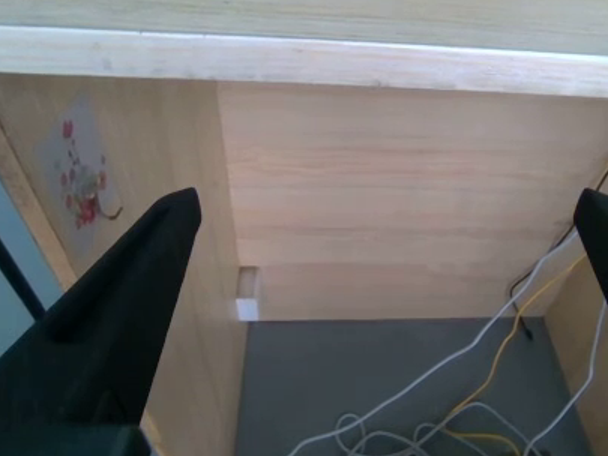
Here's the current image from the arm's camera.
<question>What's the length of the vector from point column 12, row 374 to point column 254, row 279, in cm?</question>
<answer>About 95.9 centimetres, straight-line.</answer>
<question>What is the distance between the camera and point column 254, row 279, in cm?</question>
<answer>Depth: 103.3 centimetres.</answer>
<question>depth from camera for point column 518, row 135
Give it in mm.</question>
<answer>Around 812 millimetres.</answer>
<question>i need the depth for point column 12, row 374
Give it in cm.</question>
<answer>It's 7.9 centimetres away.</answer>
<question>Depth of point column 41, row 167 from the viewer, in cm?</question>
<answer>I'd say 27.5 centimetres.</answer>
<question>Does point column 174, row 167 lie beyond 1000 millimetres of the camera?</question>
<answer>no</answer>
